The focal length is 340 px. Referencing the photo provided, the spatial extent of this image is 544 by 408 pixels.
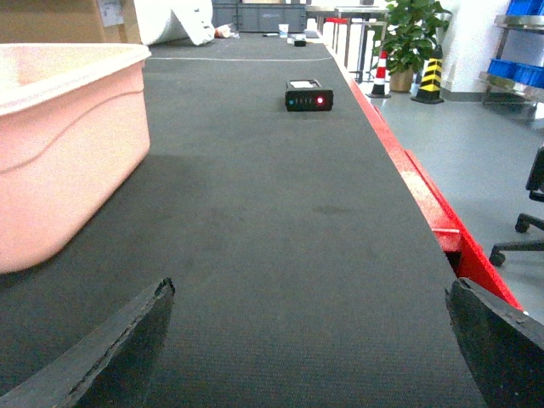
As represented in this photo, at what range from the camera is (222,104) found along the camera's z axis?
2.631ft

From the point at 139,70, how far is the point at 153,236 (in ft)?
0.72

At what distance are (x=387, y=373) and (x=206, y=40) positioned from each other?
2.08 metres

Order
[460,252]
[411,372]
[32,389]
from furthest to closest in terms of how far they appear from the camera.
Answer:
1. [460,252]
2. [411,372]
3. [32,389]

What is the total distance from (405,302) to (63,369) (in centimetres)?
25.6

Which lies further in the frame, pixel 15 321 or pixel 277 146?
pixel 277 146

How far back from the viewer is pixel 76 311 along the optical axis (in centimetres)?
26.5

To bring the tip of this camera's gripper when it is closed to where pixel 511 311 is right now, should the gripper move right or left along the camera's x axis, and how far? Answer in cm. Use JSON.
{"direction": "right", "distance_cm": 4.8}

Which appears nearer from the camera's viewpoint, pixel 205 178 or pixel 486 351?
pixel 486 351

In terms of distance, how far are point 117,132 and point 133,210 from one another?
0.09 metres

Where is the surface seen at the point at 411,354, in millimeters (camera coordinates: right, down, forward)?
(95, 102, 240)

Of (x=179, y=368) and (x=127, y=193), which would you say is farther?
(x=127, y=193)

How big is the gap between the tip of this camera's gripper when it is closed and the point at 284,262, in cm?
21.2

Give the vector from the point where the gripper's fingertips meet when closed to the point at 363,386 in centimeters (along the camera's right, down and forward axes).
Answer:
(4.8, 9.4, 12.4)

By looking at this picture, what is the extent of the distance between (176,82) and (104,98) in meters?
0.74

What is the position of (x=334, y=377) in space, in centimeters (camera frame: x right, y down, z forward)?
(3.8, 11.3, 22.8)

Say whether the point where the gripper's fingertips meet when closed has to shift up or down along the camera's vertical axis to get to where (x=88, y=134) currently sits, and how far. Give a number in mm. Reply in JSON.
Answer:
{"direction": "up", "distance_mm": 96}

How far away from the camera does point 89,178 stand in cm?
33.9

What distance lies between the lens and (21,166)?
9.69 inches

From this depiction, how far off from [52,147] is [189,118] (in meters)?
0.45

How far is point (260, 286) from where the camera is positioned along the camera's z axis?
287 mm

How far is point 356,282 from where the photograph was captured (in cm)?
29.1

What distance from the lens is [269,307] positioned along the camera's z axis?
0.27 meters

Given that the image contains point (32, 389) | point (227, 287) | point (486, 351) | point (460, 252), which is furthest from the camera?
point (460, 252)

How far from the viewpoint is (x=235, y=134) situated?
0.61m

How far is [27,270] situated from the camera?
0.30 m

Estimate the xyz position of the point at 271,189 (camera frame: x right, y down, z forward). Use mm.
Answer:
(-8, -27, 431)
